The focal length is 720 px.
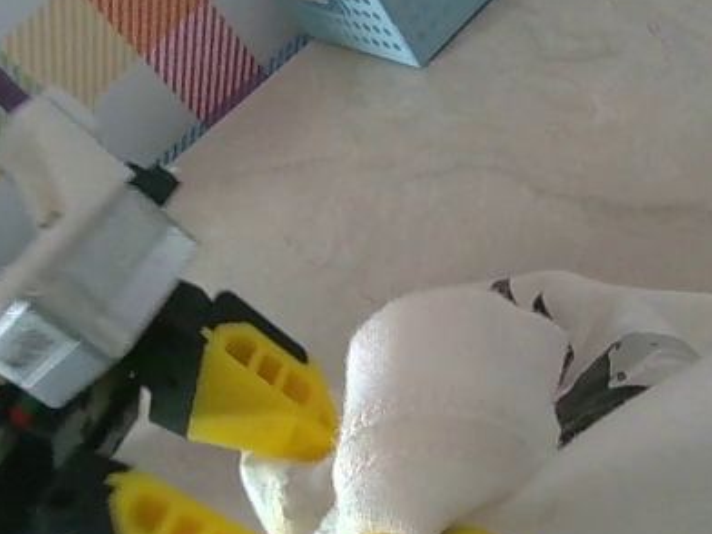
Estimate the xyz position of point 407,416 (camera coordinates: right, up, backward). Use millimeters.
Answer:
(6, -18, -86)

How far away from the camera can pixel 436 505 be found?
82 millimetres

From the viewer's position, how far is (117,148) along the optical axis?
0.744 meters

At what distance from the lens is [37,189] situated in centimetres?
17.2

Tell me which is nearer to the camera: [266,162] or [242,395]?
[242,395]

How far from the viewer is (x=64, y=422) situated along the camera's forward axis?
7.78 inches

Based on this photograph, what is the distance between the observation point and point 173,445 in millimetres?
471

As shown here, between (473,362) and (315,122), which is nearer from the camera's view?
(473,362)

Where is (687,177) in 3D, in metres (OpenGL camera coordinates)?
(0.183, 0.050, -0.381)

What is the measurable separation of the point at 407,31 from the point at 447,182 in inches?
5.71

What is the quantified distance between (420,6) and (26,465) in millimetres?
457

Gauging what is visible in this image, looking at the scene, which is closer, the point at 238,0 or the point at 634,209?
the point at 634,209

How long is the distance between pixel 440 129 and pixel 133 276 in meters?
0.388

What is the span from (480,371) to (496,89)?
459 mm

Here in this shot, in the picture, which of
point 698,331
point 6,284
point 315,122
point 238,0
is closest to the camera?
point 6,284

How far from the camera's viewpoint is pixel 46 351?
17.4 cm

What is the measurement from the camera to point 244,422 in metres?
0.239

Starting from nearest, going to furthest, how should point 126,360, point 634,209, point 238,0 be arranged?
1. point 126,360
2. point 634,209
3. point 238,0

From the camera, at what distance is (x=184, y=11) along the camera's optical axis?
2.349 ft

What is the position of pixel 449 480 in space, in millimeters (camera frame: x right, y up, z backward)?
(11, -25, -83)

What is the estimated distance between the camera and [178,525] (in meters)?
0.197

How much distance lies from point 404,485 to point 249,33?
28.73 inches

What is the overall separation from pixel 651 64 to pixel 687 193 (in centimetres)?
11.7
